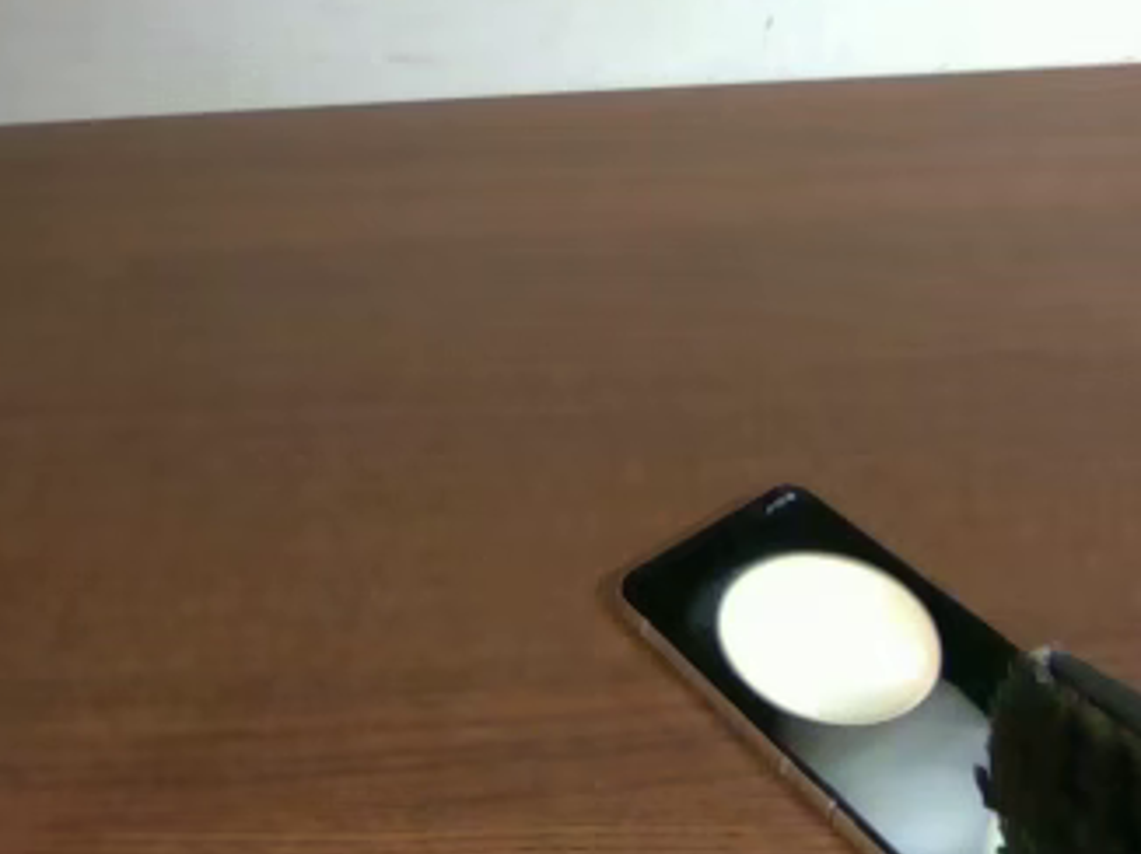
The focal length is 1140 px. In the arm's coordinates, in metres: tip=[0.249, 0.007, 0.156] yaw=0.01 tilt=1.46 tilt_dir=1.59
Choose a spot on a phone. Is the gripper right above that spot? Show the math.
Phone: at (827, 698)
Going straight down, the gripper lands: below the image
Gap right in the image ≈ 0.075 m
Gap up in the image ≈ 0.128 m
Image right, in the arm's axes = (cos(yaw), sin(yaw)) = (cos(0.01), sin(0.01)) = (1.000, 0.010)
Image up, in the arm's axes = (-sin(yaw), cos(yaw)) = (-0.010, 1.000)
Move = gap right · image right + gap up · image up = 0.075 · (1.000, 0.010) + 0.128 · (-0.010, 1.000) = (0.074, 0.129) m
New position = tip + move = (0.249, 0.007) + (0.074, 0.129) = (0.323, 0.136) m
Distance to move = √(0.074² + 0.129²) = 0.149 m
Lined up (within 0.02 m)? 0.149 ≥ 0.02, so no
